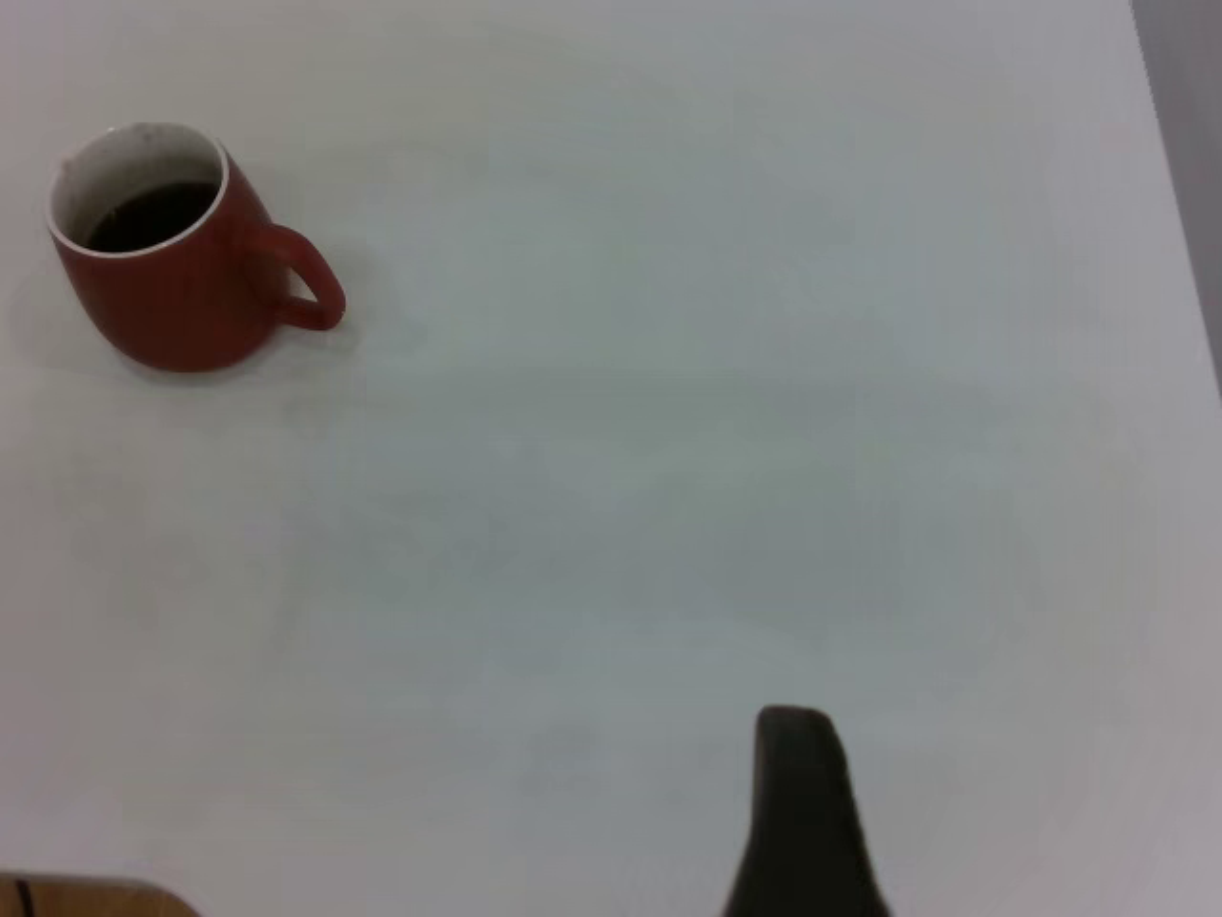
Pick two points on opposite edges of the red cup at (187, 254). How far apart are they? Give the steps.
Actual span ≈ 9.7 cm
Opposite edges: (101, 334), (255, 193)
Span in pixels = sqrt((255 - 101)^2 + (334 - 193)^2) = 209 px
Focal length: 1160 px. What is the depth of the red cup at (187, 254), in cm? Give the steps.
Depth = focal length * actual span / span in pixels = 1160 * 9.7 / 209 = 53.8 cm
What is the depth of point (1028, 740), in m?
0.48
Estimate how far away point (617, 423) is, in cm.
55.3
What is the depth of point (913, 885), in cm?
45.0
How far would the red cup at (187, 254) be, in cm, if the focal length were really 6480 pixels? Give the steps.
Depth = focal length * actual span / span in pixels = 6480 * 9.7 / 209 = 300.7 cm
